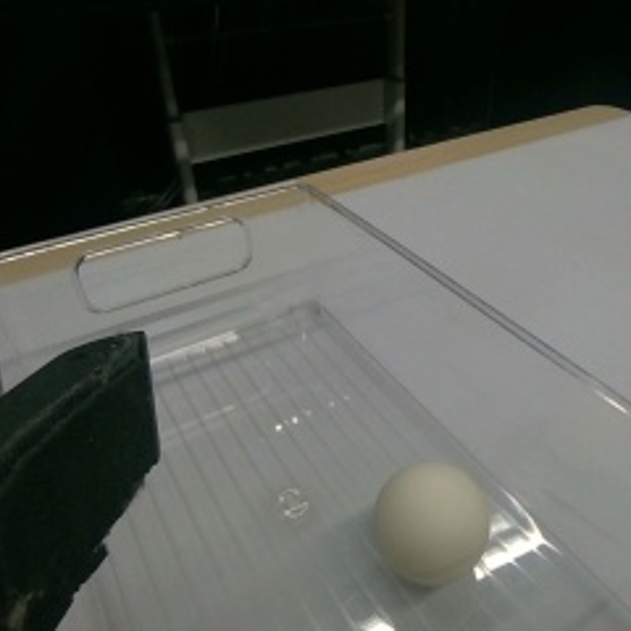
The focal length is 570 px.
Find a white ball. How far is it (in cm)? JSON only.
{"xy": [432, 503], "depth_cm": 18.8}
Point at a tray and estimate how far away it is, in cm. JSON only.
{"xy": [343, 372], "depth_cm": 29.9}
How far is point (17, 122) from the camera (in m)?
1.25
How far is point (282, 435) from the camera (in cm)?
26.2
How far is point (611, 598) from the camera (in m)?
0.20
